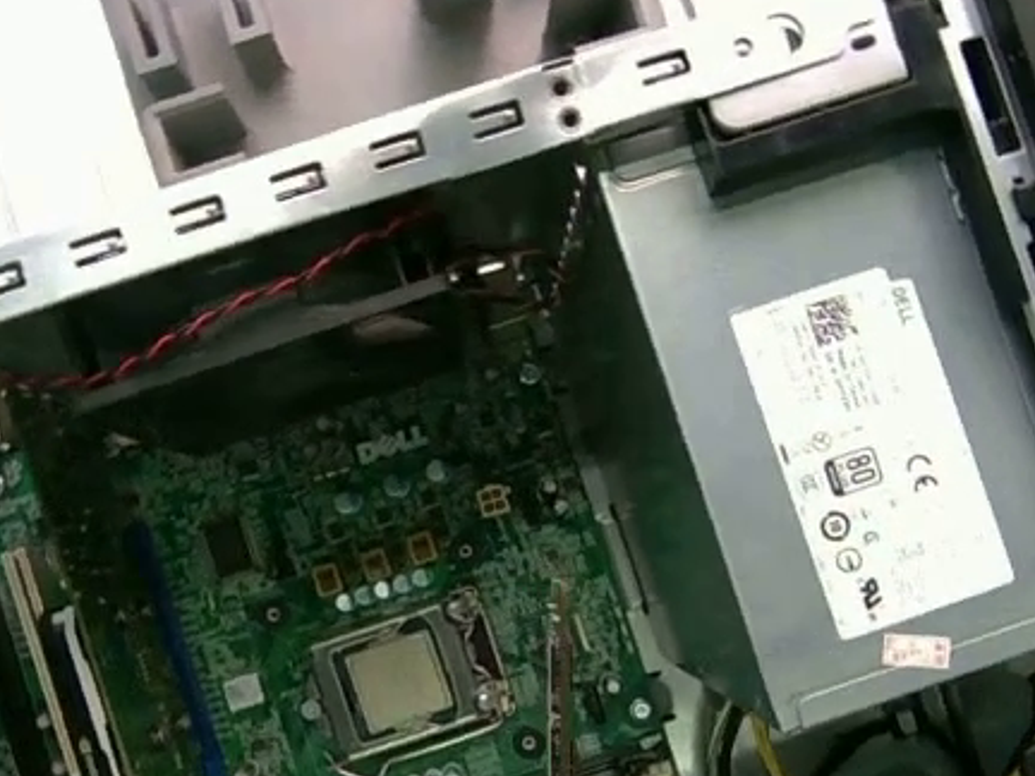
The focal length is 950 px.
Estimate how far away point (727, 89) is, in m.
0.203
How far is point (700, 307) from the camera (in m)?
0.215
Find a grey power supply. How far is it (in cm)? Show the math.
Pixel: (820, 434)
Edges: (745, 200), (909, 691)
Span in the image = √((909 − 745)² + (691 − 200)²) = 518 px
Physical span ≈ 11.7 cm
Distance from the camera = focal length × physical span ÷ span in the image = 950 × 11.7 ÷ 518 = 21.5 cm
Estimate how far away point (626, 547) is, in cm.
36.1
